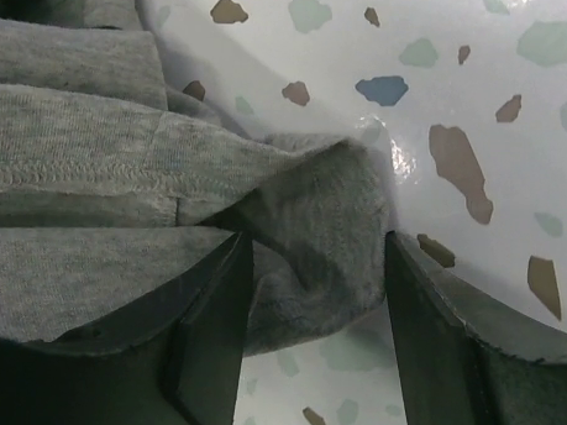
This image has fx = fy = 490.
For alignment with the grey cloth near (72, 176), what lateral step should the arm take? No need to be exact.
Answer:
0.06 m to the left.
